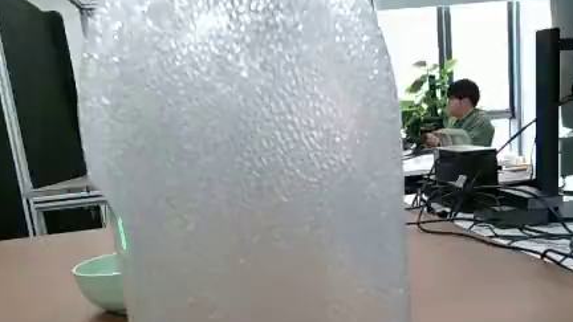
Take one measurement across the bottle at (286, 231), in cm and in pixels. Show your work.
True size ≈ 7.0 cm
Edges: (127, 241), (404, 224)
Size in pixels = √((404 - 127)² + (241 - 224)²) = 278 px
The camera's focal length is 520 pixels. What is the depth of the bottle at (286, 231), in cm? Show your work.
Depth = focal length × true size / size in pixels = 520 × 7.0 / 278 = 13.1 cm
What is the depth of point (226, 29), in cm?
11.1
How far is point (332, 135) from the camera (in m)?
0.119
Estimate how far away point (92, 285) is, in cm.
55.9
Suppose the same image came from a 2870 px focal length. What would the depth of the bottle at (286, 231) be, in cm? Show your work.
Depth = focal length × true size / size in pixels = 2870 × 7.0 / 278 = 72.3 cm
